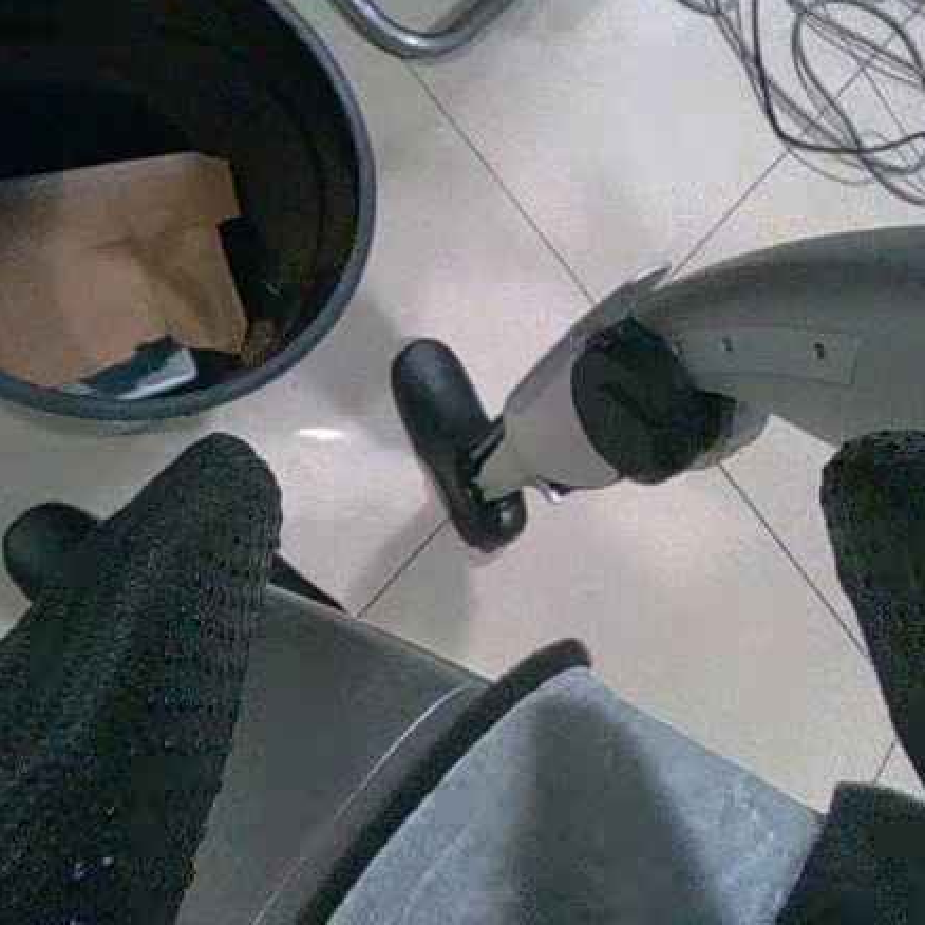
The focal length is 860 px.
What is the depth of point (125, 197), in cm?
59.0
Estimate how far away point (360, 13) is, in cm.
74.8
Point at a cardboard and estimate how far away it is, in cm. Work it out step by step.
Location: (81, 265)
Edges: (74, 170), (109, 364)
Size in the image = √((109 - 74)² + (364 - 170)²) = 197 px
Physical size ≈ 13.6 cm
Distance from the camera = focal length · physical size / size in the image = 860 · 13.6 / 197 = 59.4 cm
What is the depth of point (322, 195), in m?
0.502
